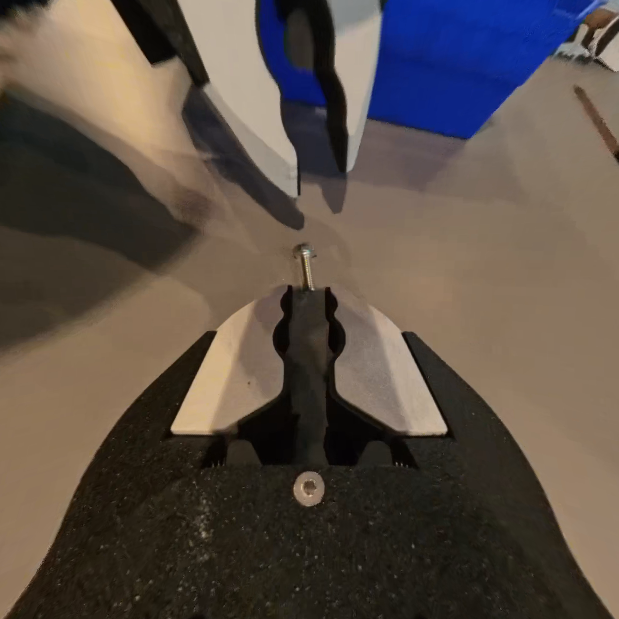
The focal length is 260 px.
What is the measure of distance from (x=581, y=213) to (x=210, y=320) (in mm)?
351

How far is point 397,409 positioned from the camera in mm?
67

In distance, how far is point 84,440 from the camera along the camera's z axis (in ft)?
0.392

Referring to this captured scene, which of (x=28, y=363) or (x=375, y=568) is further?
(x=28, y=363)

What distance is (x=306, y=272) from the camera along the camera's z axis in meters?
0.167

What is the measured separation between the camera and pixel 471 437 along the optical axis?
60 millimetres

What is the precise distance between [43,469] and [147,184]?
16.6 cm

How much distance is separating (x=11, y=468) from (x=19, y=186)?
0.516 feet

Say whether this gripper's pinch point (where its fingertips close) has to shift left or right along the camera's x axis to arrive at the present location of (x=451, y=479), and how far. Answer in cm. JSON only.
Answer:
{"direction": "right", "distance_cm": 2.9}

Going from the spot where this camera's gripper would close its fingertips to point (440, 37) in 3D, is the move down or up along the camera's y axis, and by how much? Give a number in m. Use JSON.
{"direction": "up", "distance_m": 0.180}

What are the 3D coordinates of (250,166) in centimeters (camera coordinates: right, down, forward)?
(-4.4, -10.8, 19.6)

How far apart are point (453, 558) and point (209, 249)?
17.1 cm

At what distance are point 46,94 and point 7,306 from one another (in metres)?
0.165

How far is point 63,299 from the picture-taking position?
139mm

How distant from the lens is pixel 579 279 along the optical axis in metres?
0.219

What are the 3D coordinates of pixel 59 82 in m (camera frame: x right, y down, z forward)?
(-0.185, -0.167, 0.192)

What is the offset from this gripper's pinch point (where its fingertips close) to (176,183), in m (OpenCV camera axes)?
(-0.091, -0.076, 0.036)

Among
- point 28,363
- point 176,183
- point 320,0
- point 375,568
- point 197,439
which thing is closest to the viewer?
point 375,568

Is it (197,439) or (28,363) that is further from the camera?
(28,363)

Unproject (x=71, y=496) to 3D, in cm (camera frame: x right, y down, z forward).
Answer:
(-10.2, 8.1, 11.2)

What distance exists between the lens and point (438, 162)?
23.9 centimetres

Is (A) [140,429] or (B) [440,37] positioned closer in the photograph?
(A) [140,429]

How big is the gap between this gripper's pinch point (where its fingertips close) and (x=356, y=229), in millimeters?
79

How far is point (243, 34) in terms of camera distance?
3.33 inches

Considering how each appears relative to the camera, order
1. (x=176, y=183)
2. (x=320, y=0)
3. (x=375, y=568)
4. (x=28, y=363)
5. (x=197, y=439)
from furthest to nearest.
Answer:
(x=176, y=183) → (x=28, y=363) → (x=320, y=0) → (x=197, y=439) → (x=375, y=568)

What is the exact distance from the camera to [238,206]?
182mm

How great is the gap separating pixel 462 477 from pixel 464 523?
0.036 ft
